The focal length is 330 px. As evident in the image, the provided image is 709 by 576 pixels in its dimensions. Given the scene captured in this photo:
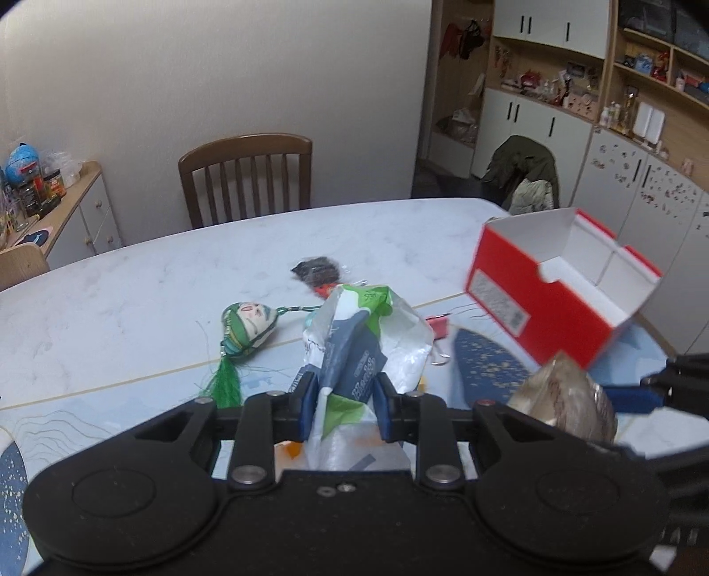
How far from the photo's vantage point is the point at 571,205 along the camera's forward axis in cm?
174.7

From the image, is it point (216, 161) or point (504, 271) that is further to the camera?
point (216, 161)

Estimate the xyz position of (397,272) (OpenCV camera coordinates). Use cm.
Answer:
(7.0, -4.3, 47.3)

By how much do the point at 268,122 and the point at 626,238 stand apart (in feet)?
6.556

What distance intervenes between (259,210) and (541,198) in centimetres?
119.6

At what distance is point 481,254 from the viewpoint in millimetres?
398

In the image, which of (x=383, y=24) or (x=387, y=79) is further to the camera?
(x=387, y=79)

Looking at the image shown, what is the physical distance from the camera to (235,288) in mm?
430

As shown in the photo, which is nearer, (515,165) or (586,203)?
(515,165)

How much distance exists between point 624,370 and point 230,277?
0.584 m

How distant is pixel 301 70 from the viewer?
0.945 meters

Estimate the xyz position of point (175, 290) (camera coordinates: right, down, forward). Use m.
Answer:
(-0.244, -0.017, 0.421)

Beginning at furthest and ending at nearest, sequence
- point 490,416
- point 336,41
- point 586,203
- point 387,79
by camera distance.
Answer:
point 586,203 > point 387,79 > point 336,41 > point 490,416

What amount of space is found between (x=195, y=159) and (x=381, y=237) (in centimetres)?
72.4

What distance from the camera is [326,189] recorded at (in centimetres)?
131.0

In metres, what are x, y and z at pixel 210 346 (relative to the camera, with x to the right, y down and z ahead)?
(-0.158, 0.051, 0.353)

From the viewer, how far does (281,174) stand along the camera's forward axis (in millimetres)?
1095

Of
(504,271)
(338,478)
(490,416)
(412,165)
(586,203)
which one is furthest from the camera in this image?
(586,203)

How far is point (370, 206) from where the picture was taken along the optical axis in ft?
2.050

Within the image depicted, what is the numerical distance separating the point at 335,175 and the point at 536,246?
98.0cm

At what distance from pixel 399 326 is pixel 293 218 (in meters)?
0.454

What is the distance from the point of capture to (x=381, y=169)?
4.443 feet

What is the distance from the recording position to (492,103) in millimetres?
2056
